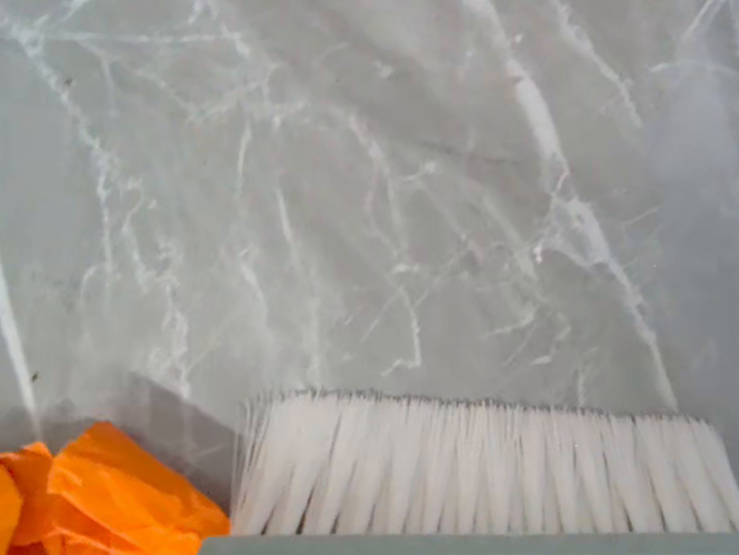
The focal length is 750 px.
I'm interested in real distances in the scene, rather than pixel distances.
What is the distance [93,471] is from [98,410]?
1.9cm

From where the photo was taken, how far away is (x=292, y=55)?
19.0cm

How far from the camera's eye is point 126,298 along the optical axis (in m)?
0.18

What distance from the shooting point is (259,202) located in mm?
183

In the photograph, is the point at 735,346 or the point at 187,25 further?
the point at 187,25

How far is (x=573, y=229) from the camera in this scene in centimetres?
17.6

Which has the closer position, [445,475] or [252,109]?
[445,475]

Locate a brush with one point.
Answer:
(481, 472)

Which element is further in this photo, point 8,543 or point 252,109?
point 252,109

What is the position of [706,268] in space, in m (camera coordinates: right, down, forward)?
(0.081, -0.002, 0.171)

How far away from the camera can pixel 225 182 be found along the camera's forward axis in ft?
0.60

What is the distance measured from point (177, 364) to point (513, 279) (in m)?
0.08

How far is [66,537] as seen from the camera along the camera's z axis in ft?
0.53

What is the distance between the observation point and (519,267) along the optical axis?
175mm

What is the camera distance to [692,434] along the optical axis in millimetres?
159

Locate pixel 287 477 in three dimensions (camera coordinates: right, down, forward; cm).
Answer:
(-1.6, 3.9, 15.6)

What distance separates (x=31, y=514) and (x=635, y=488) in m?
0.12

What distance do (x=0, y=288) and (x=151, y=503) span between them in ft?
0.20
